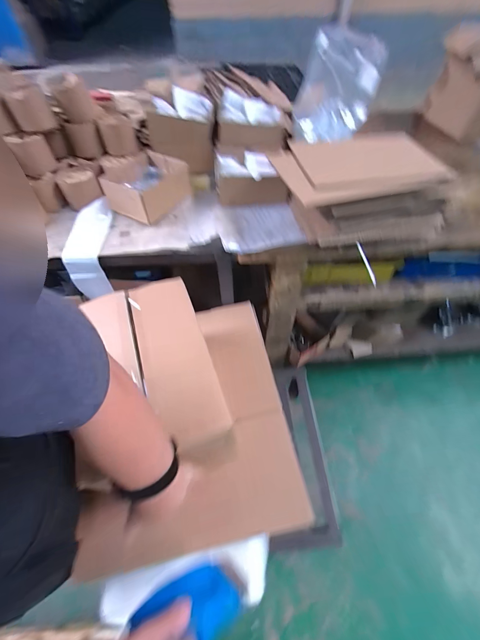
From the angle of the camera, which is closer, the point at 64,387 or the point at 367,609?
the point at 64,387

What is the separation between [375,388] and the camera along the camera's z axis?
3.958ft

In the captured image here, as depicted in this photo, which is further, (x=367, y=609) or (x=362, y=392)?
(x=362, y=392)

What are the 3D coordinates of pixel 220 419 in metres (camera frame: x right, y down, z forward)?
(-0.031, 0.152, 0.425)

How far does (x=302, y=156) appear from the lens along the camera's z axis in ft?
2.20

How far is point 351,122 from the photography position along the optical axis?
0.82 metres

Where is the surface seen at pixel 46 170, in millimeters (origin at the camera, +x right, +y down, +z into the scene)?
(-535, -413, 769)

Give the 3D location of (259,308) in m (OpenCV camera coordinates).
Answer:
(0.083, -0.047, 1.181)

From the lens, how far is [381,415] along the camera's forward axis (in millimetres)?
1163

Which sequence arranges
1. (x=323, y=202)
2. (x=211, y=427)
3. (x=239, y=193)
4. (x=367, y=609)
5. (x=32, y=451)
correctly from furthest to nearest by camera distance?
(x=367, y=609) > (x=239, y=193) > (x=323, y=202) > (x=211, y=427) > (x=32, y=451)

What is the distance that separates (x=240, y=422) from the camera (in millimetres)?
637

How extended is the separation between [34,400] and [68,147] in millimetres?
912

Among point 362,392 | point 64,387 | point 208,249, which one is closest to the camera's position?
point 64,387

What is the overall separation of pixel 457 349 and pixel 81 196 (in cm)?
150.1

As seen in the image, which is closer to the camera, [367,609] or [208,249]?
[208,249]

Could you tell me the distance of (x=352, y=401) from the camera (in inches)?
46.96

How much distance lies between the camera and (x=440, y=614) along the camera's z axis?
844 millimetres

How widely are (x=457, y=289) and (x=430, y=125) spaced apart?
75.4 centimetres

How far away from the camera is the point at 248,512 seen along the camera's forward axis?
1.828 ft

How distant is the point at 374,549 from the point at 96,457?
1.07 meters

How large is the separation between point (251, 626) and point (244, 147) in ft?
4.62

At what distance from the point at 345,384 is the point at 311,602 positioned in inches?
28.88

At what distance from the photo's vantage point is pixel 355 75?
736mm
